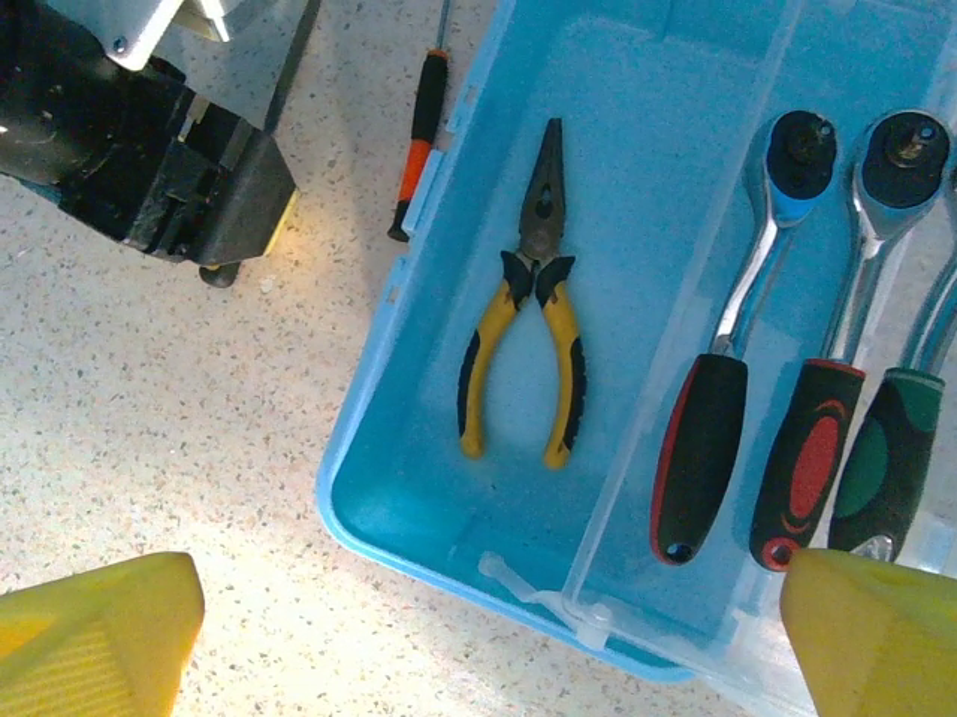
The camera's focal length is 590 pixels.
Suppose a hand presses on the camera-view right side of the ratchet wrench near (x=894, y=179) and shoves it sideways; will the ratchet wrench near (x=894, y=179) go toward the gripper or away from the gripper?
Answer: toward the gripper
Excluding the object nearer the left edge of the view, which one remains, the ratchet wrench near (x=894, y=179) or the yellow-handled pliers near (x=536, y=268)?
Answer: the ratchet wrench
Which way should the pale-blue tool box near (x=663, y=88) slide to reach the farther side edge of the photo, right or left?
Answer: left
For someone looking through this camera's viewfinder, is the pale-blue tool box near (x=663, y=88) on their left or right?
Answer: right
